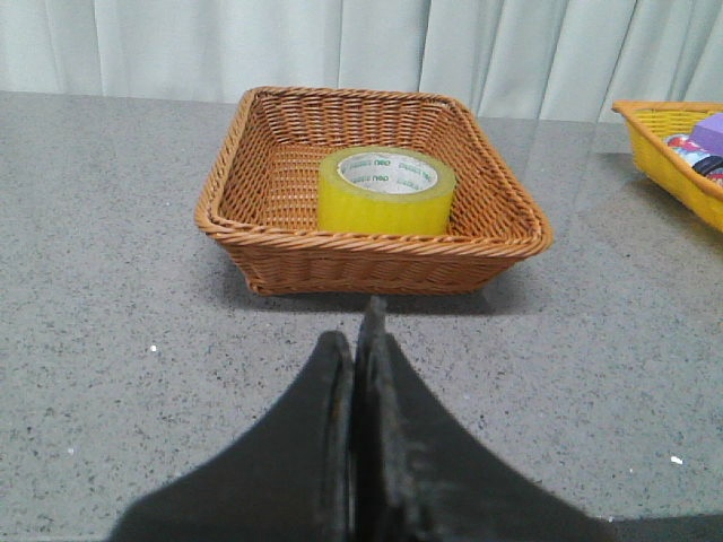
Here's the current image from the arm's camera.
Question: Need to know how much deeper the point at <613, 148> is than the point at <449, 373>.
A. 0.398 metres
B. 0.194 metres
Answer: A.

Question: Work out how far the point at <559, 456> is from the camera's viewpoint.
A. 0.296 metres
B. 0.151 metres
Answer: A.

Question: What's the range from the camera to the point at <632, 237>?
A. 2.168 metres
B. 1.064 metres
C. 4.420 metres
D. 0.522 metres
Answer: D.

